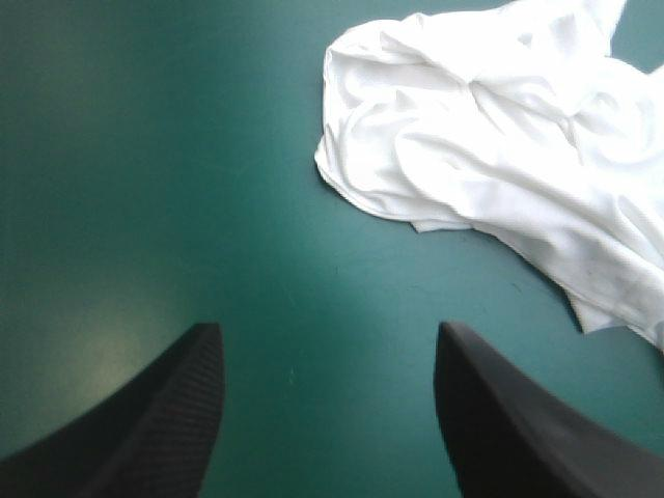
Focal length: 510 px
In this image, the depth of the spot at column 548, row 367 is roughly 31.5 centimeters.
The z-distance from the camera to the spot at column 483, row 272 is 32.1 centimeters.
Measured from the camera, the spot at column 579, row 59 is 33.4 centimeters away.
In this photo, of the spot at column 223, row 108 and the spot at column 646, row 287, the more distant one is the spot at column 223, row 108.
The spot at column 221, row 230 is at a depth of 32.6 centimeters.
